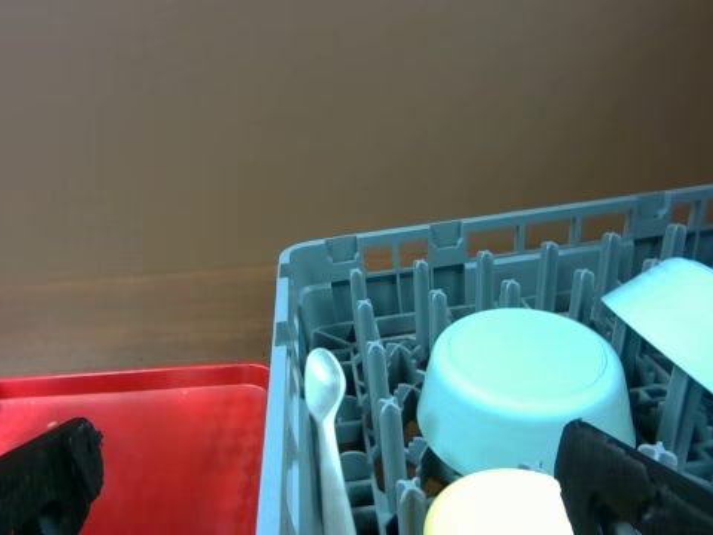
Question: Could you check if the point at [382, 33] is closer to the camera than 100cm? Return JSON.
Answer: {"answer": true}

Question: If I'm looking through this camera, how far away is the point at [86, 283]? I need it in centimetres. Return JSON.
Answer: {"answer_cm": 66.5}

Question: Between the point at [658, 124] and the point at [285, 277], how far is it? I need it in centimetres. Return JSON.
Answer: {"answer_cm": 47.6}

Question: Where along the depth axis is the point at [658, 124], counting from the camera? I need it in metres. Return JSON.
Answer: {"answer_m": 0.566}

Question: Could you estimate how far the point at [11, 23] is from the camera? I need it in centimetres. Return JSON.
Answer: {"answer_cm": 53.0}

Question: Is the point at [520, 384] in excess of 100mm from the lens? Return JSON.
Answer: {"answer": true}

